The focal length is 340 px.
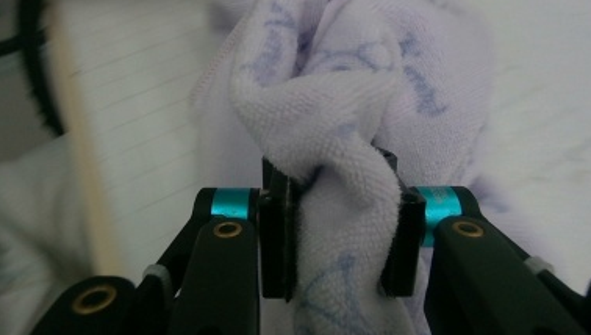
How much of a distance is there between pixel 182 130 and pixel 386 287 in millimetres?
144

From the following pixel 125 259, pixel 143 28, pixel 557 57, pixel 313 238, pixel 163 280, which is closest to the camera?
pixel 163 280

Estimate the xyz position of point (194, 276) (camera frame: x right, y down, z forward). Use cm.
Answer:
(-1.6, 1.8, 5.5)

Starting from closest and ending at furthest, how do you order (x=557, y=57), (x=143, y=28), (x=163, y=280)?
(x=163, y=280) < (x=557, y=57) < (x=143, y=28)

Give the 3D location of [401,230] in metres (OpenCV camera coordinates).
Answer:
(0.025, 0.015, 0.080)

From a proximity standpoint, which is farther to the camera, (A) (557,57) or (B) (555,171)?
(A) (557,57)

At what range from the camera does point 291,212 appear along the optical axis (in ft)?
0.282

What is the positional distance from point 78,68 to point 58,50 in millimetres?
29

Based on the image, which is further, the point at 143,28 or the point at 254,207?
the point at 143,28

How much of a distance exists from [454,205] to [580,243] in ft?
0.372

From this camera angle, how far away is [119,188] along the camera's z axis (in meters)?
0.175

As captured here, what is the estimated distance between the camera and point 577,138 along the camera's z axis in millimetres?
176

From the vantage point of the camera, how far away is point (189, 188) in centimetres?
17.3

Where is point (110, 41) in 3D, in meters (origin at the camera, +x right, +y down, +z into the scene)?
(-0.127, -0.086, 0.228)

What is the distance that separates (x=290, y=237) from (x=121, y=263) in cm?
11.0

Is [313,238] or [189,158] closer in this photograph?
[313,238]

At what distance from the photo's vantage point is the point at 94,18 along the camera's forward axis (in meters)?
0.243

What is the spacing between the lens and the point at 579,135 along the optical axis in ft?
0.581

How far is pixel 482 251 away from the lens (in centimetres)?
6.3

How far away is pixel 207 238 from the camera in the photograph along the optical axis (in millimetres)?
66

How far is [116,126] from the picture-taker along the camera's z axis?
0.637 ft

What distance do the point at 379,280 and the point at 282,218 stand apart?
0.028 metres

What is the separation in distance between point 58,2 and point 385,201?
0.305 meters
